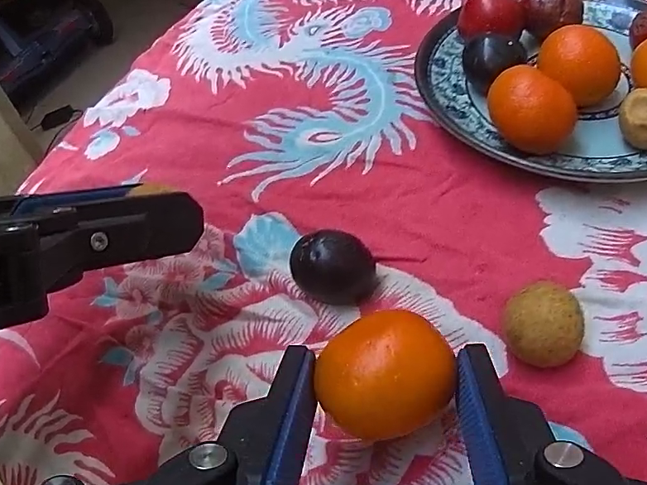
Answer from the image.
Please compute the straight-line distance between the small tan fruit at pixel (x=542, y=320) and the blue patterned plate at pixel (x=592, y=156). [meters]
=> 0.083 meters or so.
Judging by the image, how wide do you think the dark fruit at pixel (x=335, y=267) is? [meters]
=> Something like 0.027 meters.
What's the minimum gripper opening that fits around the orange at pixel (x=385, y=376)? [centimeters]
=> Around 3.2 centimeters across.
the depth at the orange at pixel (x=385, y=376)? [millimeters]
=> 110 millimeters.
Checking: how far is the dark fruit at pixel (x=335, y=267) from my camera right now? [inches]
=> It's 6.1 inches away.
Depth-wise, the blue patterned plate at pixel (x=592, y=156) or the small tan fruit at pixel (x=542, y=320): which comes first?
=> the small tan fruit
